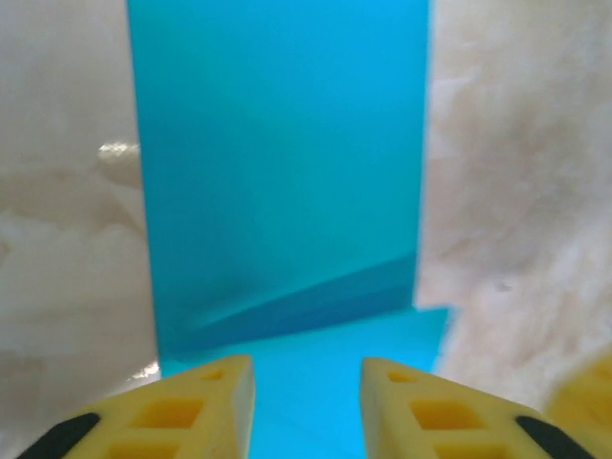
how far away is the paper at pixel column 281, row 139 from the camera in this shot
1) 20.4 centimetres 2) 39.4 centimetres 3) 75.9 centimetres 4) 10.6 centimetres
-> 4
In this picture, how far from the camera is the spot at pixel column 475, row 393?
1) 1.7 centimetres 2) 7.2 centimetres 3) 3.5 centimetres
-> 2
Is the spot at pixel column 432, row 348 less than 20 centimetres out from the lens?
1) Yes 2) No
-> 1
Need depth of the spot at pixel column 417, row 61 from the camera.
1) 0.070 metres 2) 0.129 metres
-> 2
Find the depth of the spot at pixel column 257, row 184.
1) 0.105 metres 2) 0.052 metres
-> 1
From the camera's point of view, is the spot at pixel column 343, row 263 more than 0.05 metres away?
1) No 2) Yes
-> 2
